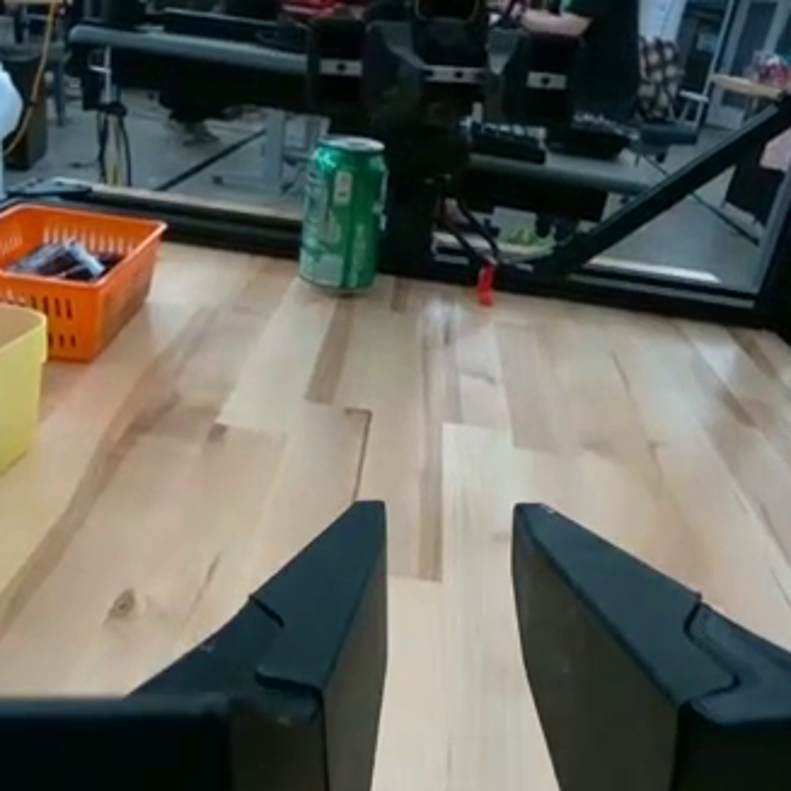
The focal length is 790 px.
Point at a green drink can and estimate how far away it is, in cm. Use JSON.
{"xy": [342, 211], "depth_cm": 62.9}
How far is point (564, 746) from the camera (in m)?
0.085
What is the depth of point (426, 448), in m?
0.454
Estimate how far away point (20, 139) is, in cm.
399.5
